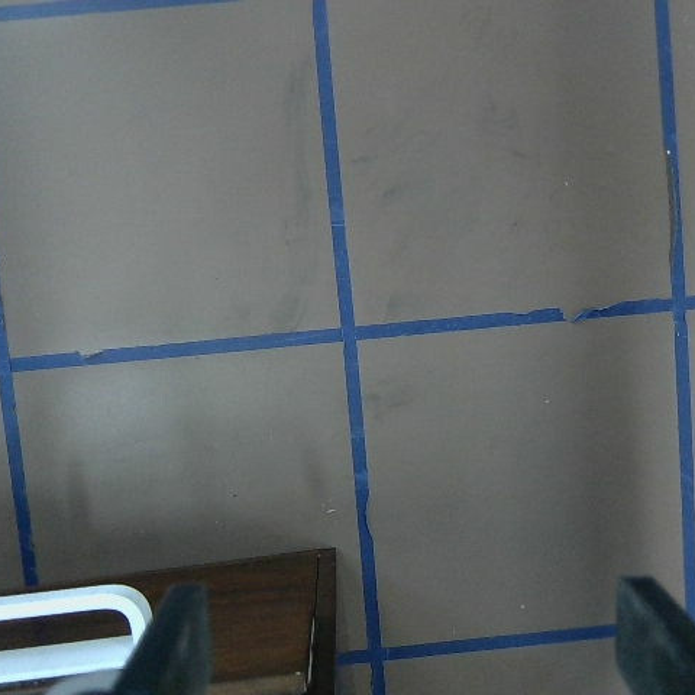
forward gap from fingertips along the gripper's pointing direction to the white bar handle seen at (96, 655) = 15.6 centimeters.
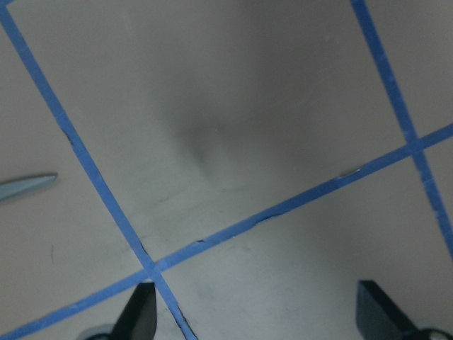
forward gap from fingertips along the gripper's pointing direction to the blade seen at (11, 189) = 9.4 centimeters.
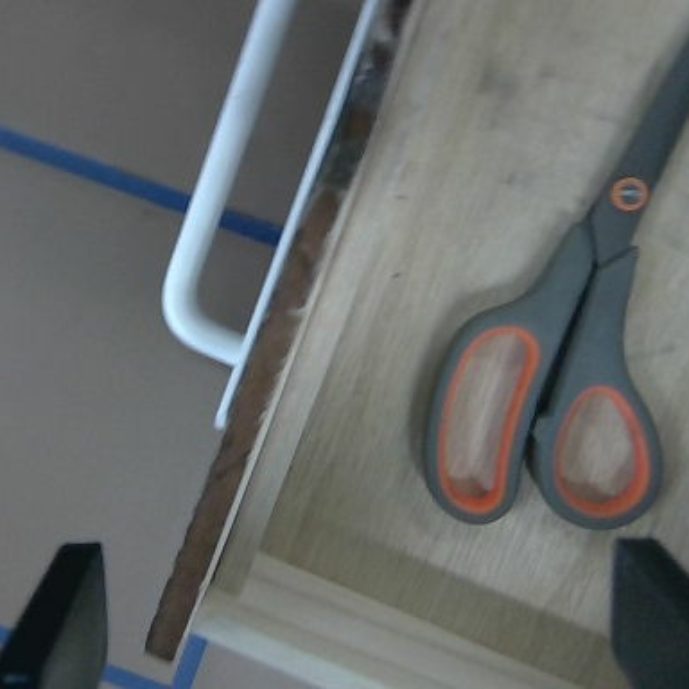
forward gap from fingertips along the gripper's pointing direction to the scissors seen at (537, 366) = 13.7 centimeters.
